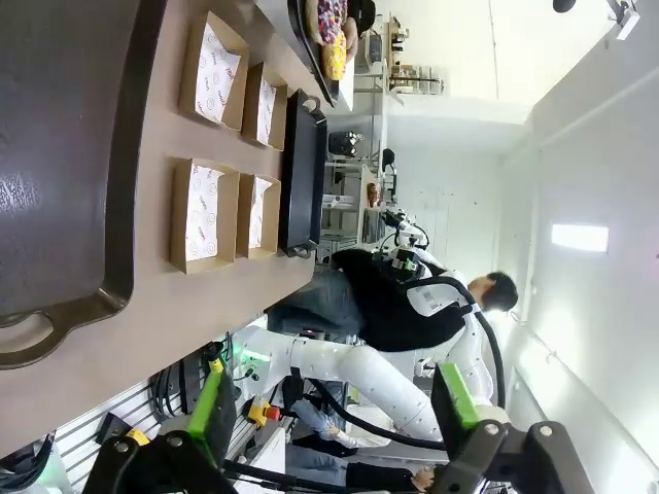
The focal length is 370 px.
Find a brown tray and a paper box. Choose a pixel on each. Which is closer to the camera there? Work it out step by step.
Brown tray: at (76, 57), depth ≈ 24.8 cm
Paper box: at (198, 216), depth ≈ 50.0 cm
Depths: 24.8 < 50.0
Answer: brown tray
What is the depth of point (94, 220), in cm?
30.8
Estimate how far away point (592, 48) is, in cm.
254.5
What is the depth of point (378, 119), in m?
3.75
